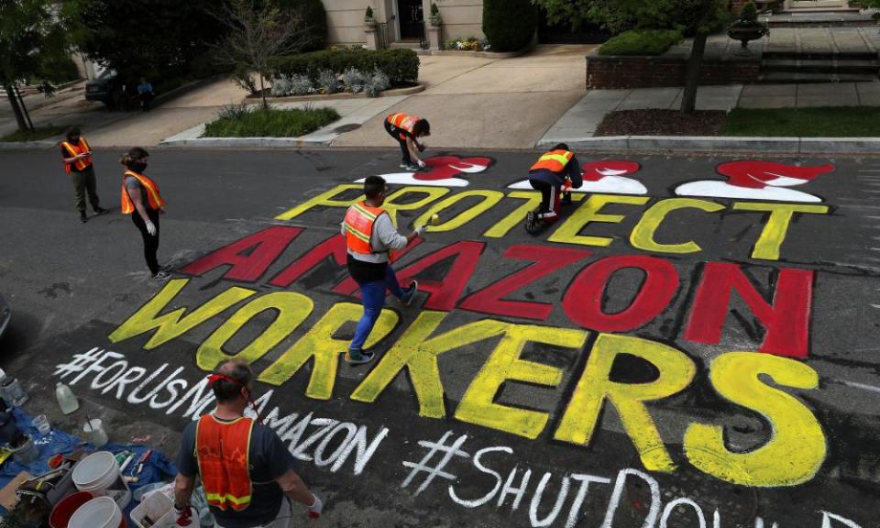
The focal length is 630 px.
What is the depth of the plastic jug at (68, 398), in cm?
591.8
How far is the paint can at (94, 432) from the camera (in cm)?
521.1
